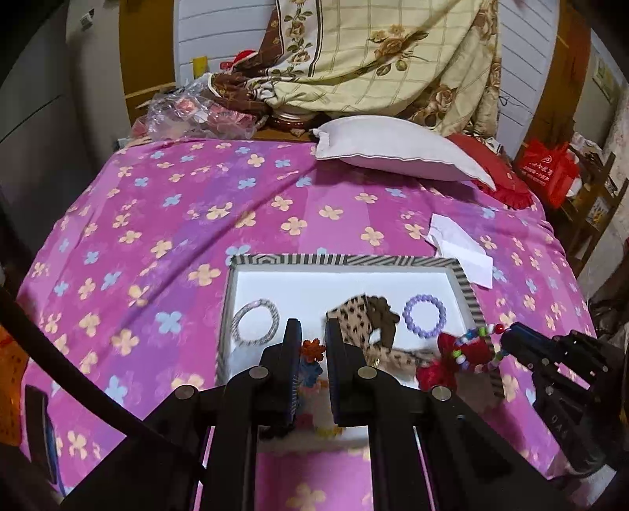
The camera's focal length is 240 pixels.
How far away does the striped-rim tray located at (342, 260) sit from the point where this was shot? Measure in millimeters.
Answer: 314 mm.
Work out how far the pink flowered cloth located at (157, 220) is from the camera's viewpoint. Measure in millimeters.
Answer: 368 mm.
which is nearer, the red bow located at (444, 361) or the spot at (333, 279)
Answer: The red bow located at (444, 361).
